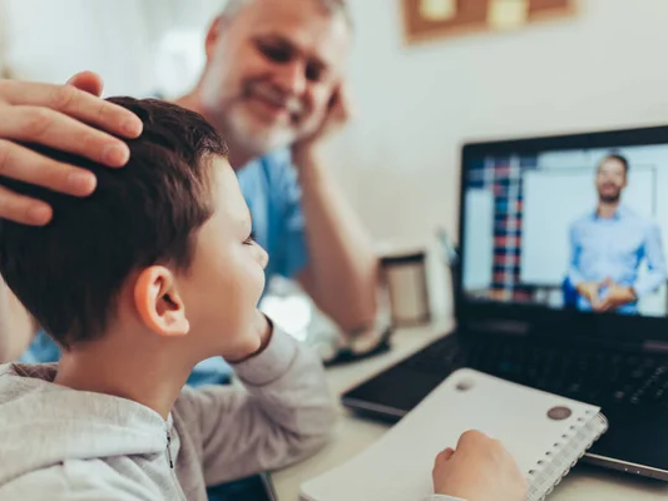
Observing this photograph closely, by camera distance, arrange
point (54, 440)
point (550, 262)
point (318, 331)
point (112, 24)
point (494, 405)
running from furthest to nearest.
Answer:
point (112, 24) > point (318, 331) > point (550, 262) > point (494, 405) > point (54, 440)

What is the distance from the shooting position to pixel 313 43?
3.39 ft

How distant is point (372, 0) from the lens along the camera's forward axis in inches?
48.6

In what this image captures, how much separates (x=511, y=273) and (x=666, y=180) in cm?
23

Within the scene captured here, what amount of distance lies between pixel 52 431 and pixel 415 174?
929mm

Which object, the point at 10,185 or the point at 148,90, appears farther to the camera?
the point at 148,90

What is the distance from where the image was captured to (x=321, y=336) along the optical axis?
1047mm

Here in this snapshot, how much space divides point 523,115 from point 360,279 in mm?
388

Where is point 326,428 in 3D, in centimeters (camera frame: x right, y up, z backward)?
(-1, -19, -69)

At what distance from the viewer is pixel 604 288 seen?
804 millimetres

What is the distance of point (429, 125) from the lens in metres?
1.22

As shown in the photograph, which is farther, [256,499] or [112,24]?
[112,24]

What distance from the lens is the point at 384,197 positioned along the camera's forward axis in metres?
1.32

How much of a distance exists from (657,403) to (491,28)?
2.30ft

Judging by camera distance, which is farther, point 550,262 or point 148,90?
point 148,90

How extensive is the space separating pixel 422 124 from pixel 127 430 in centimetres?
90

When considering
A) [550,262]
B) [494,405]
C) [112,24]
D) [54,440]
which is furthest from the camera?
[112,24]

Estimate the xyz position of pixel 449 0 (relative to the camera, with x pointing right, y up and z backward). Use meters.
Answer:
(0.20, 0.42, -1.12)

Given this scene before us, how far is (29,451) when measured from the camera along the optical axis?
1.36ft

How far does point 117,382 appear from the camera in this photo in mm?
493

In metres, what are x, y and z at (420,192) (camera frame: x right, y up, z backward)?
(0.16, 0.11, -1.26)

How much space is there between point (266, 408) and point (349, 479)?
143 millimetres

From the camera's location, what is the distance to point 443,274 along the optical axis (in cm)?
122
